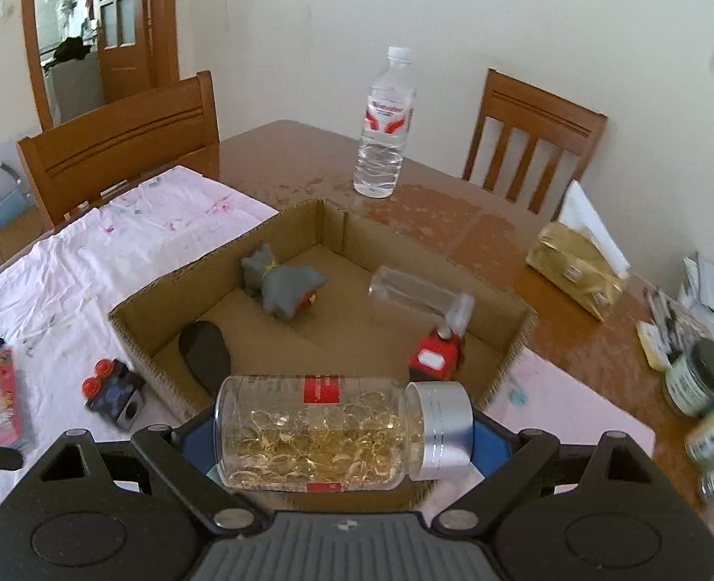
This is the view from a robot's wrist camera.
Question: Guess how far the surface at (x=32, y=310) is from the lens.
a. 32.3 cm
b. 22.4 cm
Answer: a. 32.3 cm

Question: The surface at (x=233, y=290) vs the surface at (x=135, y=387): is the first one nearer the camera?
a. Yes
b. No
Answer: b. No

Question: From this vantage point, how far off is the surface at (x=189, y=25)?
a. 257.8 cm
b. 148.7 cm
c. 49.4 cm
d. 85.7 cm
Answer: b. 148.7 cm

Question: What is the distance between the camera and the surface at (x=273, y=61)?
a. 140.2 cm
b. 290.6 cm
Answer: a. 140.2 cm

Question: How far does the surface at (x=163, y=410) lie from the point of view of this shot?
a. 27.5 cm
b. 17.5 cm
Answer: a. 27.5 cm

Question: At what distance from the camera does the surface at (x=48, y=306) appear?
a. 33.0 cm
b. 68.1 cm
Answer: a. 33.0 cm

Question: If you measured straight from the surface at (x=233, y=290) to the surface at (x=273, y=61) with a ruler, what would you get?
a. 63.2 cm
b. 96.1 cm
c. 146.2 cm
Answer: c. 146.2 cm

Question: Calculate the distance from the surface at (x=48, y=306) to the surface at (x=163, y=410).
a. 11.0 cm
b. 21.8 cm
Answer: b. 21.8 cm

